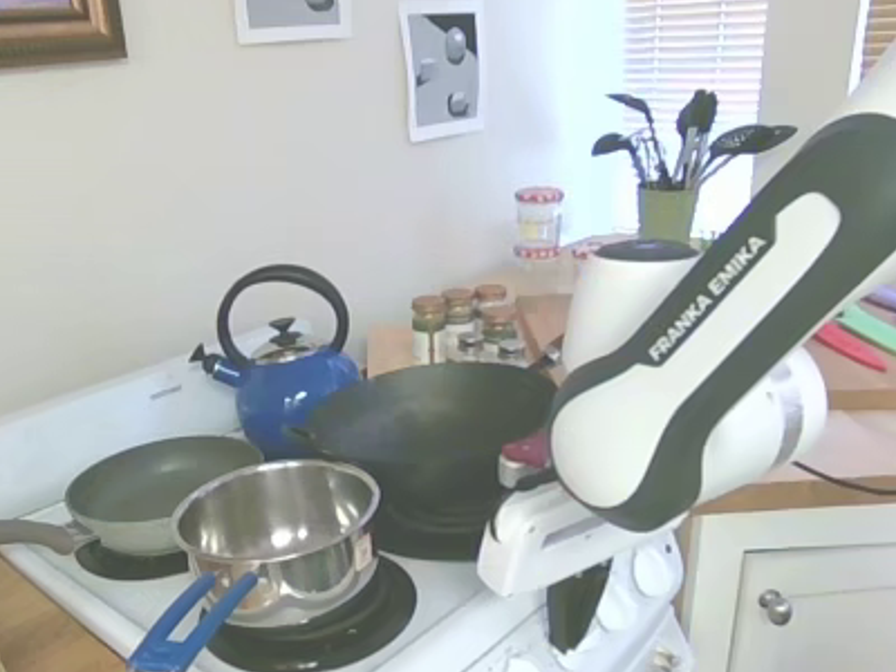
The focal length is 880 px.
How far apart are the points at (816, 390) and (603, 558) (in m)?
0.235
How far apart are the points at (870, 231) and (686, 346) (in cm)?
9.7
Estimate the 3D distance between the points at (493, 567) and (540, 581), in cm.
4.2
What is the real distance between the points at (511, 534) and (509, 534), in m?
0.002
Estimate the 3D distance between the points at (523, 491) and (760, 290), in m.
0.250
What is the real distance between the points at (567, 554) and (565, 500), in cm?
5.1
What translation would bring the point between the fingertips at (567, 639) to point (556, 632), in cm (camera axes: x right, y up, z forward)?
-1.1, 0.7, -0.6
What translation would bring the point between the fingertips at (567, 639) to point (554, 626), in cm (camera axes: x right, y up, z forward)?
-1.3, 1.3, -0.7
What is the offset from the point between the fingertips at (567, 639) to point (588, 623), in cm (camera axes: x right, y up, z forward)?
1.3, 1.7, -1.5
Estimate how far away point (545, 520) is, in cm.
62.3
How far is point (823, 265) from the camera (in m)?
0.383
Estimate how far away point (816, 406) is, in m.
0.521
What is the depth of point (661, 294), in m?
0.554
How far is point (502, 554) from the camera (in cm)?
62.8
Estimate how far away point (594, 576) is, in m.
0.704
